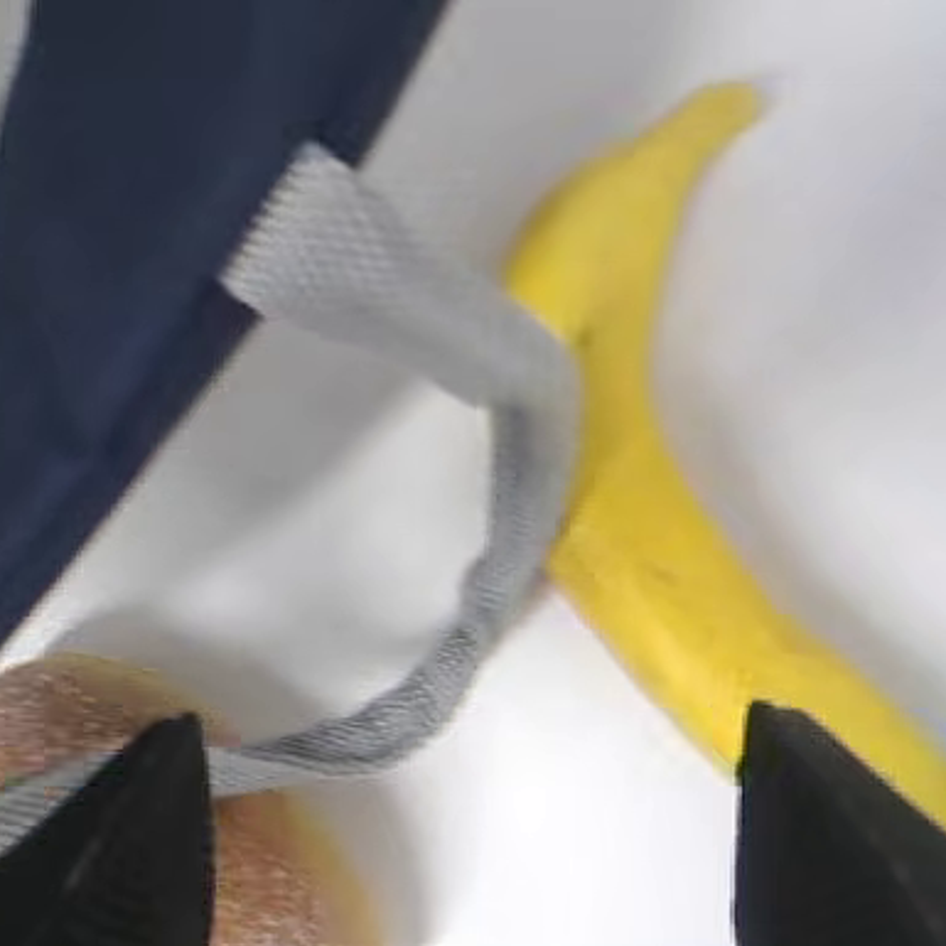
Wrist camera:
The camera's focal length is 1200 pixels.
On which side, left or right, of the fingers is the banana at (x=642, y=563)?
The banana at (x=642, y=563)? right.
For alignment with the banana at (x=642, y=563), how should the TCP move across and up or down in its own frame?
Move the gripper 40 mm to the right and 40 mm down.
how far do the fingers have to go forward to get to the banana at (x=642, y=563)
Approx. 138 mm.
